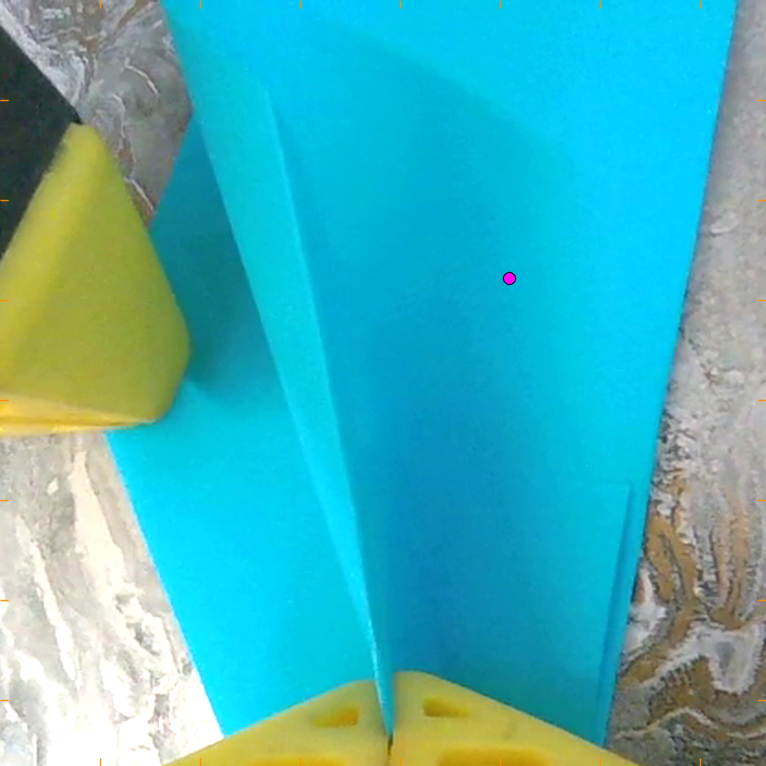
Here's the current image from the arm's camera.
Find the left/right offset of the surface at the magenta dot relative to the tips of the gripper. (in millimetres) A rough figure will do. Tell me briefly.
18 millimeters to the right, roughly.
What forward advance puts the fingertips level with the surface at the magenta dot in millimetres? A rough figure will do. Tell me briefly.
Around 37 millimeters to go.
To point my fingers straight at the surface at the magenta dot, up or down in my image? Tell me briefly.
Looks like up.
